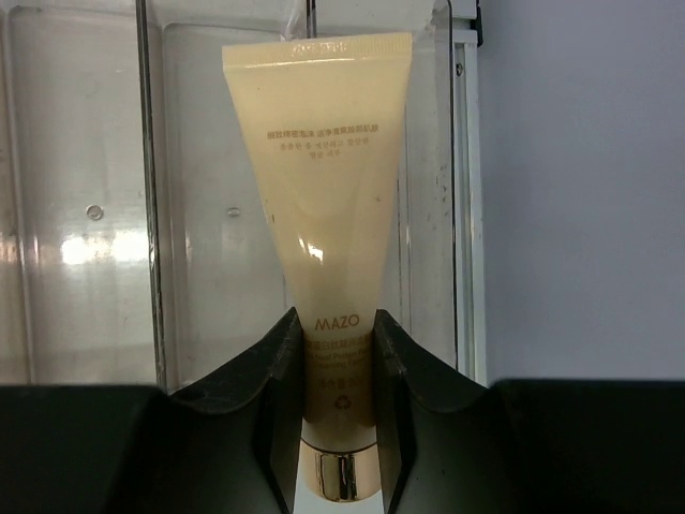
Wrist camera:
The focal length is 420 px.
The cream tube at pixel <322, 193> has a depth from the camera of 0.107 metres.
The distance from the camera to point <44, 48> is 0.231 metres.
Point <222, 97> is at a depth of 0.258 metres.
